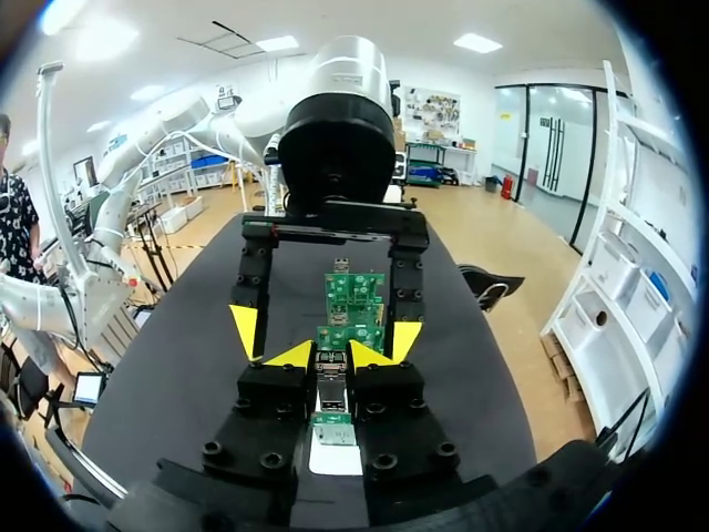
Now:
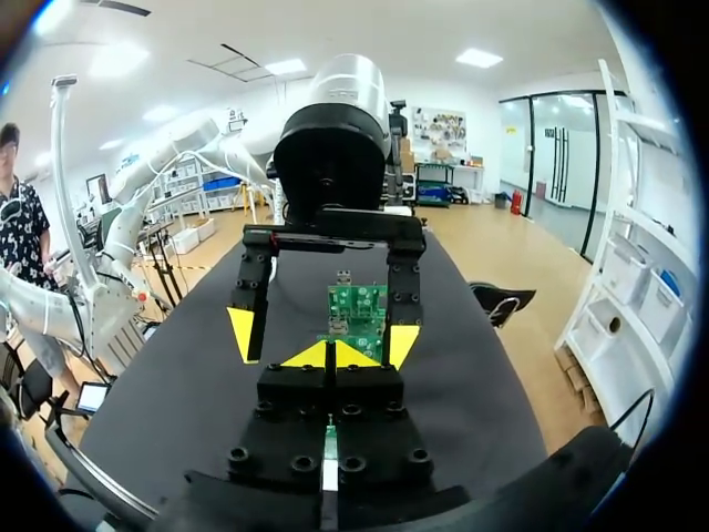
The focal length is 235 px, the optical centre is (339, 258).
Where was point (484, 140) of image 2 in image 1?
[478, 123]
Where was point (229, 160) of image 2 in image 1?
[221, 140]
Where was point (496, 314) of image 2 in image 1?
[485, 297]
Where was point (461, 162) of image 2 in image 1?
[453, 144]
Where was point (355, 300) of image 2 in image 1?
[351, 288]
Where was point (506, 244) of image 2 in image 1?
[496, 227]
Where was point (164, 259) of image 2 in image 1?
[153, 240]
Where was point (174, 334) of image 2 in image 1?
[167, 322]
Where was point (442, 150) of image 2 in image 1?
[434, 131]
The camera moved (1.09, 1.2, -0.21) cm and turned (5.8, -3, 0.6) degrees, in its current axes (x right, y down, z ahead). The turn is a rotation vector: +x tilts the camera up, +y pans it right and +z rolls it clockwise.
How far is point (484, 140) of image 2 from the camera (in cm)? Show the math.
In image 1: (478, 123)
Lens distortion: too large to triangulate
Depth: about 354.6 cm
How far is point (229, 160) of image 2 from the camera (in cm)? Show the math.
In image 1: (221, 140)
Lens distortion: too large to triangulate
Depth: about 44.4 cm
